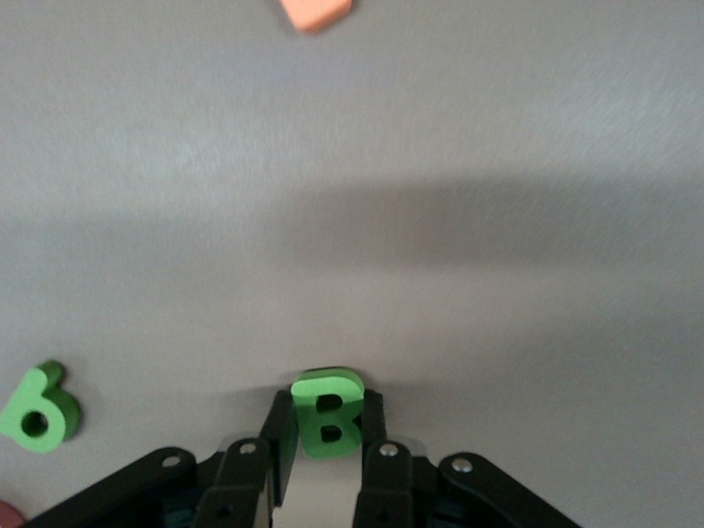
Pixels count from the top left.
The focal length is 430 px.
[request] In terms of depth, which comes first from the camera: pixel (284, 455) or pixel (145, 501)?
[reply] pixel (145, 501)
[request] When you look at this picture and think about how far things are from the camera, which would you say is nearer, pixel (129, 494) or pixel (113, 139)?
[reply] pixel (129, 494)
[request] Depth to pixel (469, 337), please. Answer in centimetres. No need to be exact. Leave out the unit.
[reply] 15
